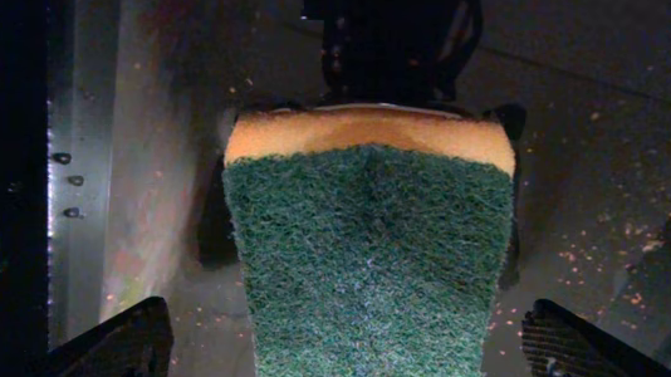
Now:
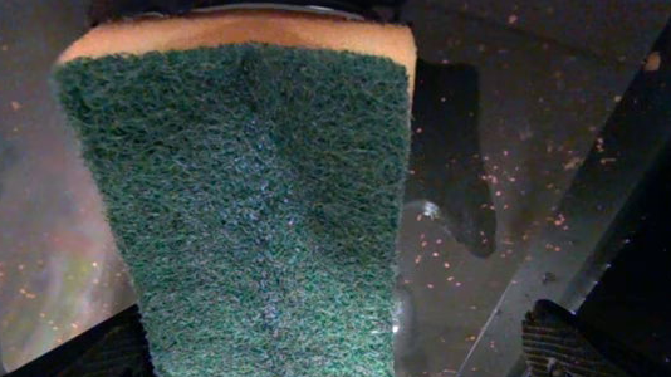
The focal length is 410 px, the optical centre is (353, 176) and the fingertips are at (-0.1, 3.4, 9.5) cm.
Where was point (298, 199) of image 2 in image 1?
[400, 274]
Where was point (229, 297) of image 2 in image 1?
[328, 352]
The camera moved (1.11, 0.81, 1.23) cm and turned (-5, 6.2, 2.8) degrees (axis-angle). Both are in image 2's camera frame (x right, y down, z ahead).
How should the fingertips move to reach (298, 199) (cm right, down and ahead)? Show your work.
Match in image 1: (400, 274)
Lens distortion: small
Without the rotation = (400, 274) rotated by (5, -6.2, -2.8) degrees = (359, 235)
Disparity in x = 359 - 298 = 61 px
Pixels from centre = 359 - 353 = 6 px
Depth = (focal length * move right - pixels from centre * move ahead) / disparity = (410 * 1.11 - 6 * 1.23) / 61 = (455.1 - 7.38) / 61 = 447.72 / 61 = 7.3 cm
Right of the camera = (x - centre x) * depth / focal length = (298 - 353) * 7.3 / 410 = -1.0 cm
Down from the camera = (y - centre y) * depth / focal length = (199 - 176) * 7.3 / 410 = 0.4 cm
From the fingertips = (right, down, depth) - fingertips = (-1.0, 0.4, 7.3) - (-0.1, 3.4, 9.5) = (-0.9, -3.0, -2.2) cm
Between the fingers? no
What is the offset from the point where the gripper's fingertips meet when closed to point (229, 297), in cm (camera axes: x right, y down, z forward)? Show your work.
Match in image 1: (328, 352)
Lens distortion: small
Without the rotation = (328, 352) rotated by (5, -6.2, -2.8) degrees = (292, 315)
Disparity in x = 292 - 229 = 63 px
Pixels from centre = 292 - 353 = -61 px
Depth = (focal length * move right - pixels from centre * move ahead) / disparity = (410 * 1.11 - (-61) * 1.23) / 63 = (455.1 - (-75.03)) / 63 = 530.13 / 63 = 8.4 cm
Right of the camera = (x - centre x) * depth / focal length = (229 - 353) * 8.4 / 410 = -2.5 cm
Down from the camera = (y - centre y) * depth / focal length = (297 - 176) * 8.4 / 410 = 2.5 cm
From the fingertips = (right, down, depth) - fingertips = (-2.5, 2.5, 8.4) - (-0.1, 3.4, 9.5) = (-2.4, -0.9, -1.1) cm
Between the fingers? maybe
